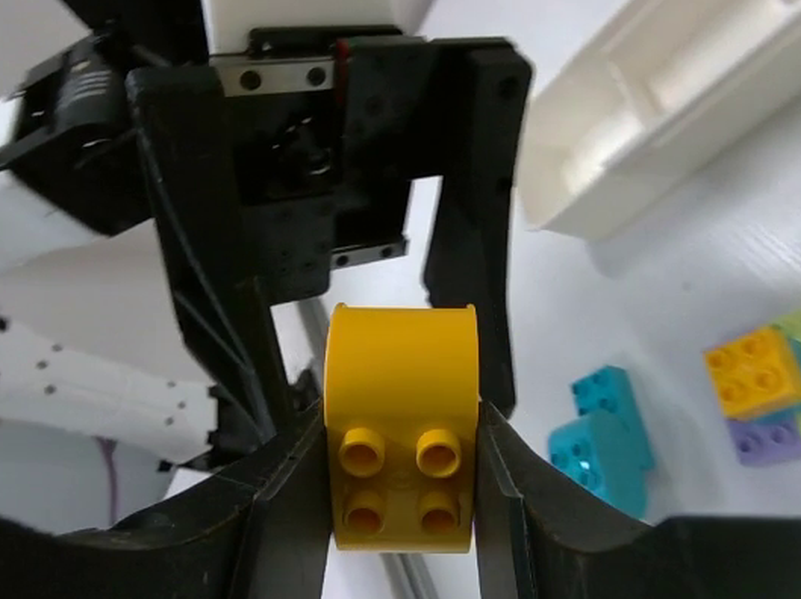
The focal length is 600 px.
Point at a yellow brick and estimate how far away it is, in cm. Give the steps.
Location: (759, 380)
Edge pixels: (743, 335), (770, 413)
Apparent size = sqrt((770 - 743)^2 + (413 - 335)^2) = 83 px
Actual size: about 3.5 cm
Depth = focal length * actual size / apparent size = 600 * 3.5 / 83 = 25.3 cm
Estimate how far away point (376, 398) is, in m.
0.121
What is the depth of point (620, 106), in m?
0.416
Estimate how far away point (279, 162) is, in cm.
19.4
